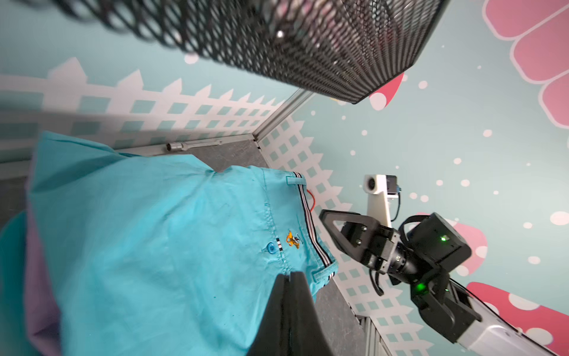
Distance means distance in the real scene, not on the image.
Next, the distance between the spot at pixel (364, 325) and the spot at pixel (139, 244). No need to be exact. Answer: Around 774 millimeters.
Distance of the spot at pixel (219, 102) from the lens? No need to be exact. Answer: Around 430 millimeters.
Between the spot at pixel (129, 274) and the spot at pixel (364, 325), which is at greater depth? Answer: The spot at pixel (364, 325).
